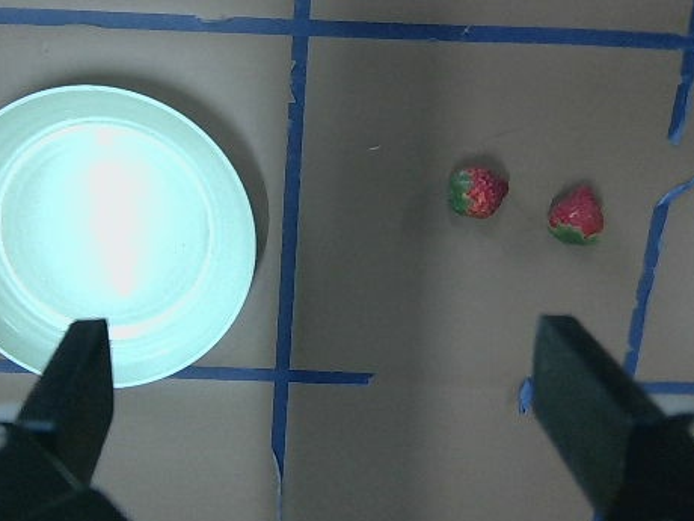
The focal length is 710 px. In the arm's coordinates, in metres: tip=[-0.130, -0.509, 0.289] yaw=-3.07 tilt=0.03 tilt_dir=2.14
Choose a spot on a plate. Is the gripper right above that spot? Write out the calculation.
Plate: pixel (92, 203)
Spot straight below the gripper: (291, 120)
Offset right in the image ≈ -0.128 m
Offset up in the image ≈ -0.049 m
Image right, in the arm's axes = (cos(yaw), sin(yaw)) = (cos(-3.07), sin(-3.07)) = (-0.997, -0.072)
Image up, in the arm's axes = (-sin(yaw), cos(yaw)) = (0.072, -0.997)
Move = offset right × image right + offset up × image up = -0.128 × (-0.997, -0.072) + (-0.049) × (0.072, -0.997) = (0.124, 0.058) m
Goal = tip + move = (-0.130, -0.509) + (0.124, 0.058) = (-0.006, -0.451) m
Length of the move = √(0.124² + 0.058²) = 0.137 m
Lined up (within 0.02 m)? 0.137 ≥ 0.02, so no
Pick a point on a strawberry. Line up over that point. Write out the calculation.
Strawberry: pixel (477, 191)
Spot straight below the gripper: (291, 120)
Offset right in the image ≈ 0.109 m
Offset up in the image ≈ -0.040 m
Image right, in the arm's axes = (cos(yaw), sin(yaw)) = (cos(-3.07), sin(-3.07)) = (-0.997, -0.072)
Image up, in the arm's axes = (-sin(yaw), cos(yaw)) = (0.072, -0.997)
Move = offset right × image right + offset up × image up = 0.109 × (-0.997, -0.072) + (-0.040) × (0.072, -0.997) = (-0.112, 0.032) m
Goal = tip + move = (-0.130, -0.509) + (-0.112, 0.032) = (-0.242, -0.477) m
Length of the move = √((-0.112)² + 0.032²) = 0.116 m
Lined up before moving (within 0.02 m)? 0.116 ≥ 0.02, so no
